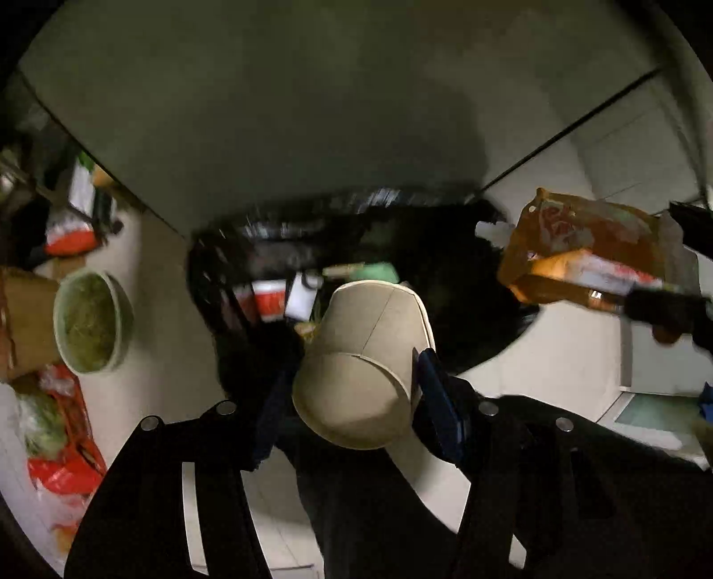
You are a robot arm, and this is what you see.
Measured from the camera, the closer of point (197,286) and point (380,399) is point (380,399).
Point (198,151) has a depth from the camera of 14 cm.
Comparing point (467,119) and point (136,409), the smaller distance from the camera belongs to point (467,119).
